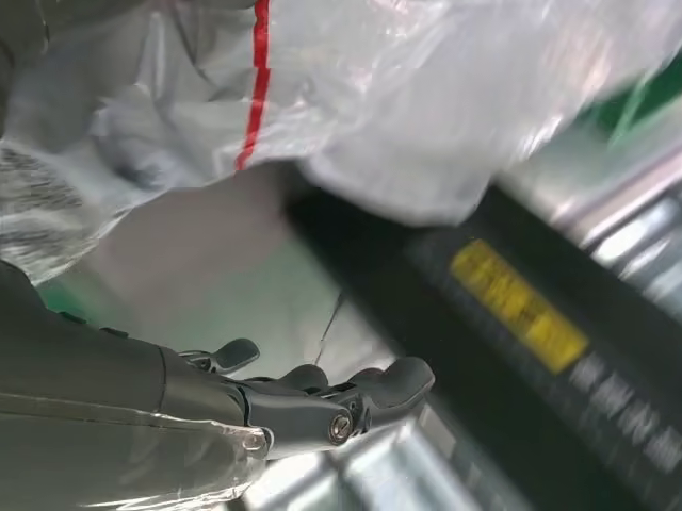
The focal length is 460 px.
- In terms of depth, which comes first from the camera: pixel (485,342) or pixel (192,345)?
= pixel (485,342)
- Tell me the distance from the camera to the yellow label at (519,305). Answer in centimetres.
= 28.0
- So is pixel (367,266) further from the camera than 19 cm, would you say?
= yes
- Are the camera and pixel (111,248) less than 10 cm apart?
= no
- From the camera's point of view, which is nearer: pixel (531,438) or pixel (359,277)?
= pixel (531,438)
- Pixel (416,336) — depth? Answer in centimetres.
= 28.2
- distance from pixel (192,345) to the yellow label at (519,305)? Answer in centimetres.
= 32.3
